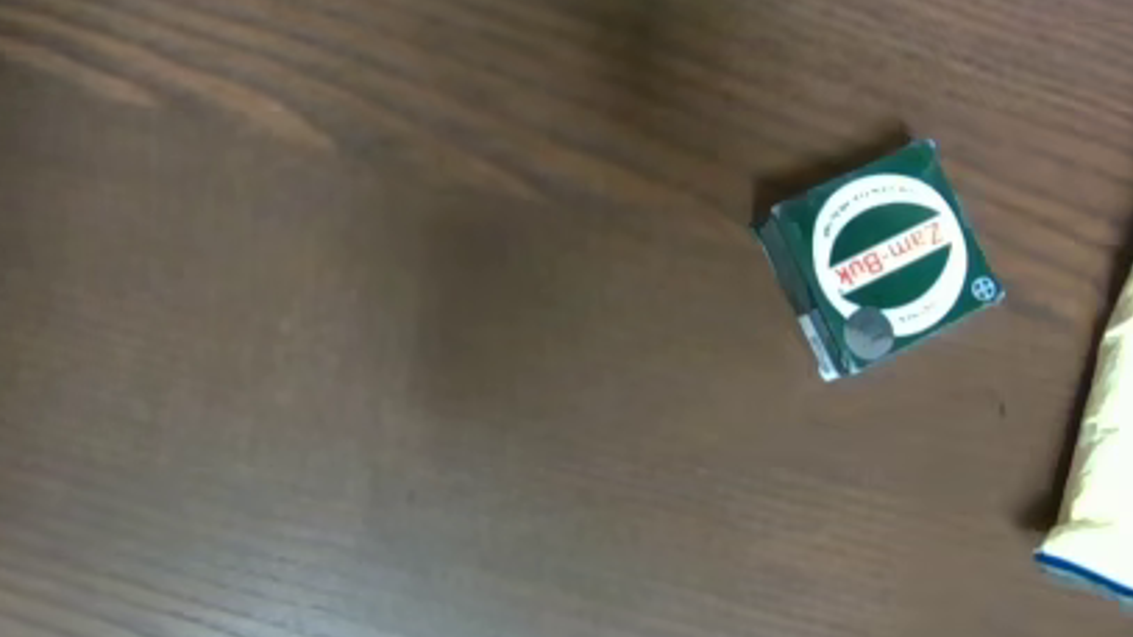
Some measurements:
gripper opening for the green packet (cm):
6
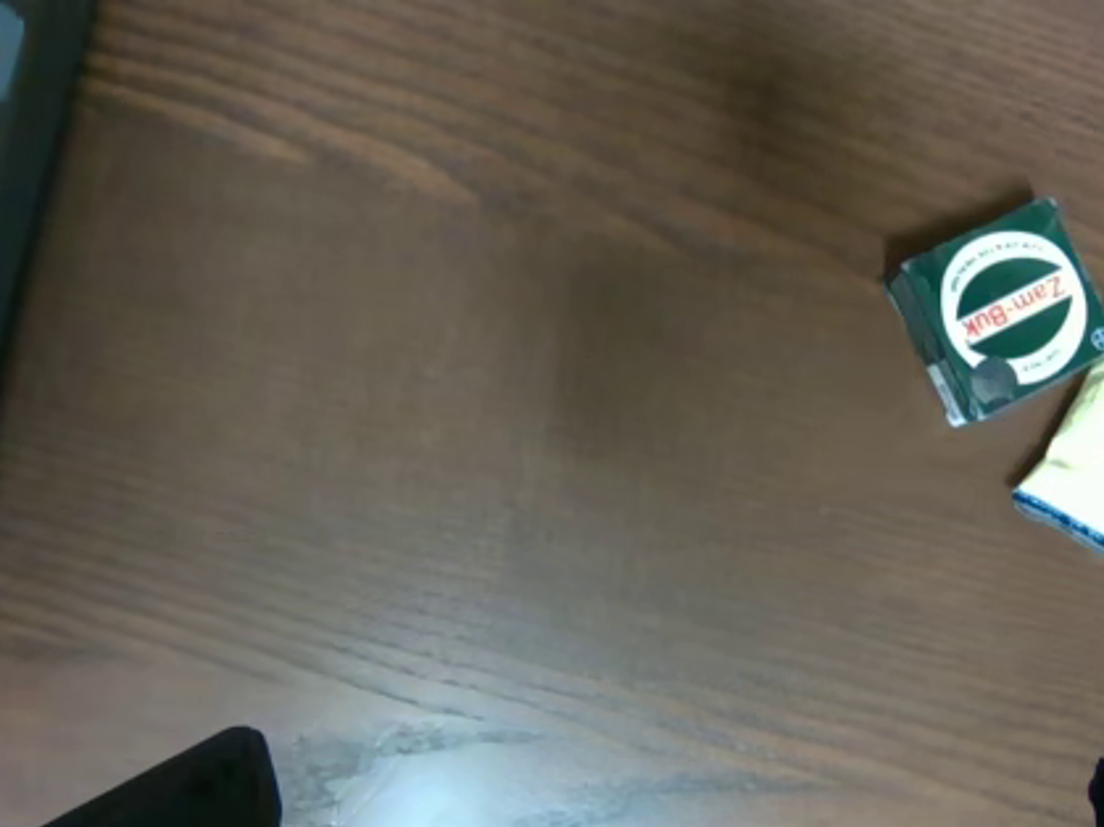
gripper opening for the teal packet (cm):
7
